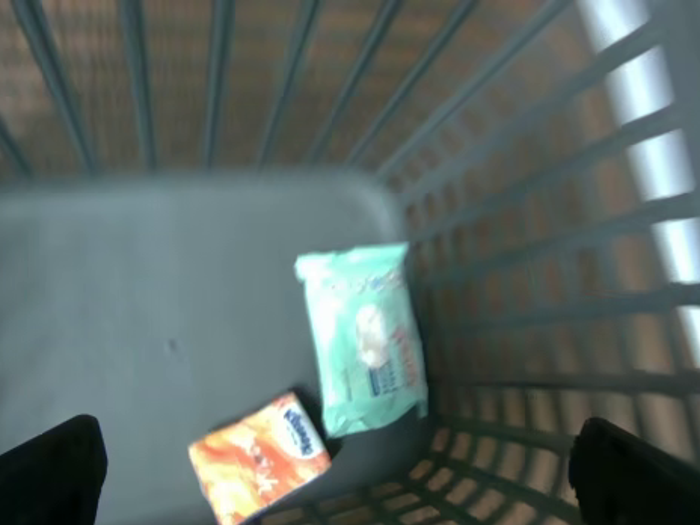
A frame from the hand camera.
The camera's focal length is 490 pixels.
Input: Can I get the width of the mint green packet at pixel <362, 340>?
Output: Roughly 7.8 cm
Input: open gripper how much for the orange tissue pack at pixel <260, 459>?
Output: Roughly 5.7 cm
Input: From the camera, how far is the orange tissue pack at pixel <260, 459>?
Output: Roughly 30.4 cm
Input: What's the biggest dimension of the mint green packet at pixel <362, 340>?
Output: Roughly 12.6 cm
